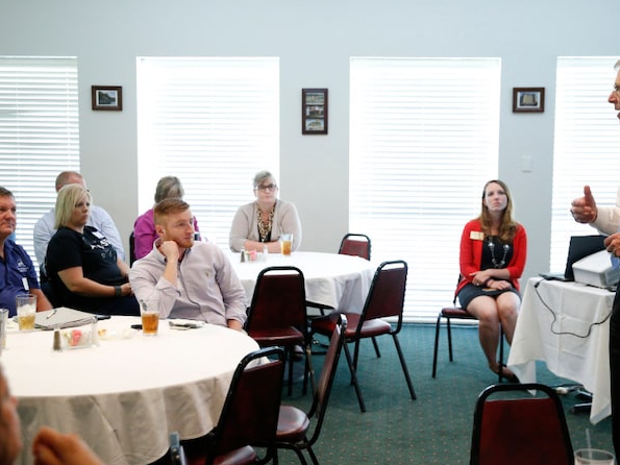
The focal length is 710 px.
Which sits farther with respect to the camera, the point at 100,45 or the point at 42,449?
the point at 100,45

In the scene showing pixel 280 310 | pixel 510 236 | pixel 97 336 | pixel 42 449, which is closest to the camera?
pixel 42 449

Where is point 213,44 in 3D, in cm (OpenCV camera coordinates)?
(-90, -174, 664)

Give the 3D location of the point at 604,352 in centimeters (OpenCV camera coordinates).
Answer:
(159, 65, 382)

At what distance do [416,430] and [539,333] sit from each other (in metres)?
1.07

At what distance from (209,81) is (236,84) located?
25 cm

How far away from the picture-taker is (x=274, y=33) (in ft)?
21.7

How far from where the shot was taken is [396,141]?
682 cm

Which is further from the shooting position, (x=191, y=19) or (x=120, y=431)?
(x=191, y=19)

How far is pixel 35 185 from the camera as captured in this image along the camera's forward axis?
22.9 feet

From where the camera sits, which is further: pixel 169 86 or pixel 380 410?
pixel 169 86

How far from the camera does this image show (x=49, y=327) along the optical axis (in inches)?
119

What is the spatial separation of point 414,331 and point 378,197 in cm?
132

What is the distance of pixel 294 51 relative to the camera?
21.7 ft

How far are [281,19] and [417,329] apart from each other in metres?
3.14

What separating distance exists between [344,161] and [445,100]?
1121 mm

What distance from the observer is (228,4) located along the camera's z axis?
660 centimetres

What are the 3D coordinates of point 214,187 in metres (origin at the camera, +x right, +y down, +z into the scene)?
(-0.93, -0.44, 6.93)

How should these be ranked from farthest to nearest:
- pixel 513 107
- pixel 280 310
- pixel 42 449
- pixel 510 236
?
pixel 513 107 → pixel 510 236 → pixel 280 310 → pixel 42 449

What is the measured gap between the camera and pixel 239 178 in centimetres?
692

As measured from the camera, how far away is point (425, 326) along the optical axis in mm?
6789

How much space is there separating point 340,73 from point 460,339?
2.65 metres

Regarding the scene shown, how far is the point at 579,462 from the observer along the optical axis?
53.4 inches
